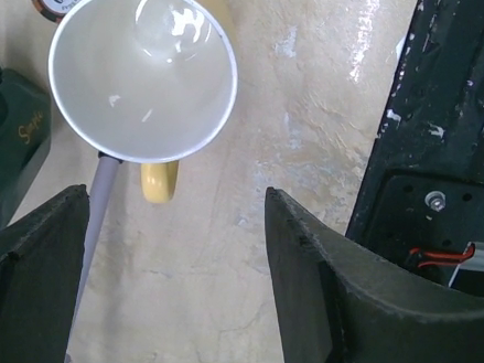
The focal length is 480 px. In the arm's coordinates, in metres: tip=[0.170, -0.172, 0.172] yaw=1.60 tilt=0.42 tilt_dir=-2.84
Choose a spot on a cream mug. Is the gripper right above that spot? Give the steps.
Cream mug: at (140, 60)
Going straight down, the gripper lands at: (207, 84)
Error right in the image: about -0.049 m
Error up in the image: about -0.009 m (as if seen from straight overhead; perspective puts the point's pixel above the landing spot)
Image right, in the arm's axes = (cos(yaw), sin(yaw)) = (cos(1.60), sin(1.60)) = (-0.029, 1.000)
Image up, in the arm's axes = (-sin(yaw), cos(yaw)) = (-1.000, -0.029)
Move = error right * image right + error up * image up = -0.049 * (-0.029, 1.000) + (-0.009) * (-1.000, -0.029) = (0.010, -0.049) m
New position = tip + move = (0.170, -0.172) + (0.010, -0.049) = (0.180, -0.221) m
Distance to move = sqrt(0.010^2 + (-0.049)^2) = 0.050 m
Lined up (within 0.02 m)? 0.050 >= 0.02, so no
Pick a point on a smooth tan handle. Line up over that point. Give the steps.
Smooth tan handle: at (160, 174)
Going straight down, the gripper lands at: (207, 84)
Error right in the image: about -0.020 m
Error up in the image: about -0.038 m
Image right, in the arm's axes = (cos(yaw), sin(yaw)) = (cos(1.60), sin(1.60)) = (-0.029, 1.000)
Image up, in the arm's axes = (-sin(yaw), cos(yaw)) = (-1.000, -0.029)
Move = error right * image right + error up * image up = -0.020 * (-0.029, 1.000) + (-0.038) * (-1.000, -0.029) = (0.039, -0.019) m
New position = tip + move = (0.170, -0.172) + (0.039, -0.019) = (0.209, -0.191) m
Distance to move = sqrt(0.039^2 + (-0.019)^2) = 0.043 m
Lined up before moving (within 0.02 m)? 0.043 >= 0.02, so no
